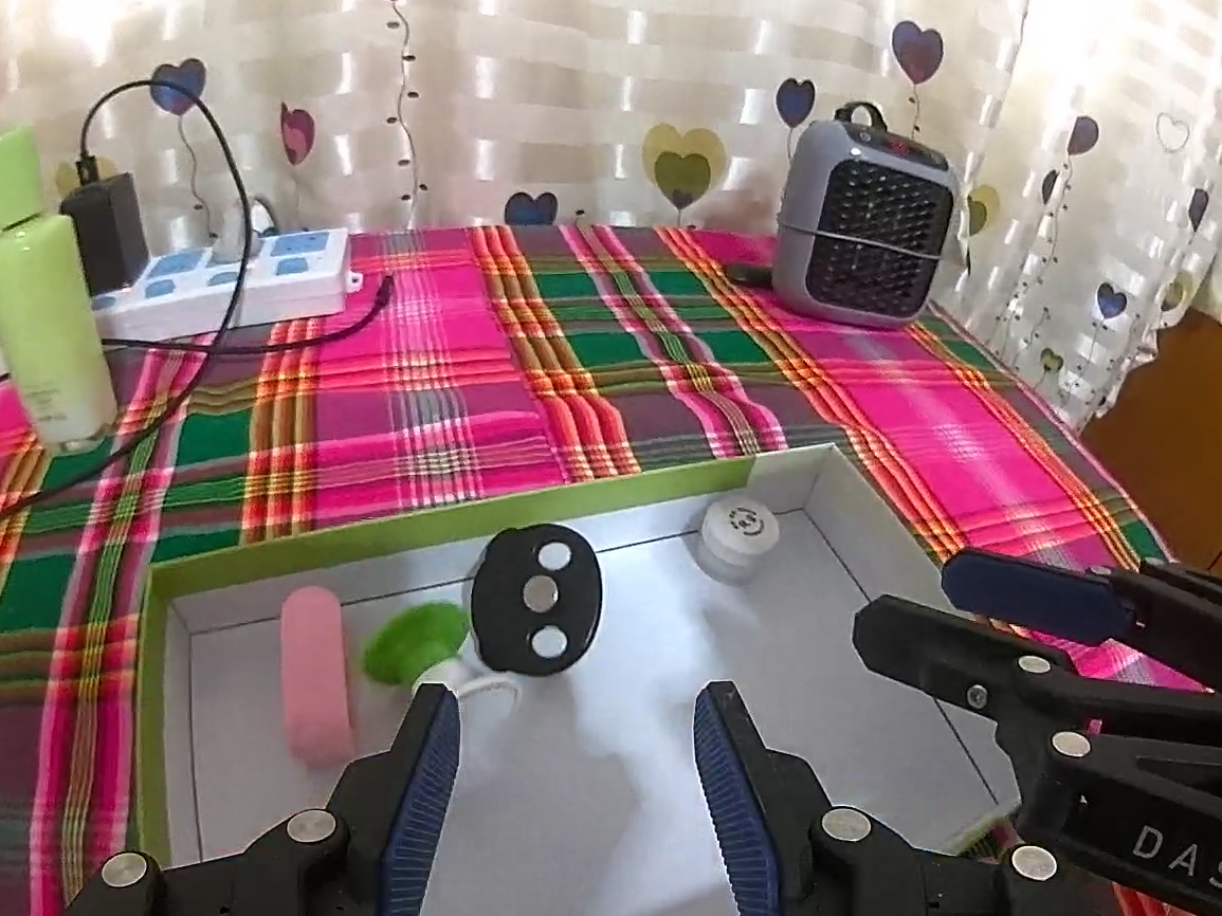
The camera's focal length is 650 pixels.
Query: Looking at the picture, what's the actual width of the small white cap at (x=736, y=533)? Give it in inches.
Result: around 1.0 in
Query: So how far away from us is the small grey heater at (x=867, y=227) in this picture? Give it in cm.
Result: around 33.6 cm
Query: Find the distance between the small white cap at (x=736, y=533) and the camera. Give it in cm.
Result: around 21.7 cm
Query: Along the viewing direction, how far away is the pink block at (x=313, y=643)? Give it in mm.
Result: around 165 mm
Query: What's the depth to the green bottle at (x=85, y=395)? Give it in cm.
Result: around 22.6 cm
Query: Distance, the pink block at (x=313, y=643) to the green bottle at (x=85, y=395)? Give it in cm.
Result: around 18.4 cm
